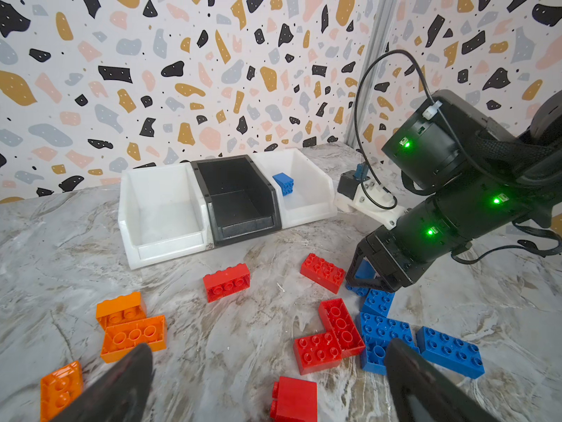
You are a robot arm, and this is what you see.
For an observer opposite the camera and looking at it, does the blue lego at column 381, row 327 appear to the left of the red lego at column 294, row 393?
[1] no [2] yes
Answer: 2
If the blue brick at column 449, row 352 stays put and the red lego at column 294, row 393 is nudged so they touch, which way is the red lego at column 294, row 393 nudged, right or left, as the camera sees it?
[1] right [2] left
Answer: 1
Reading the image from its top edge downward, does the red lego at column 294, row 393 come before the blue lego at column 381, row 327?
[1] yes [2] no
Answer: 2
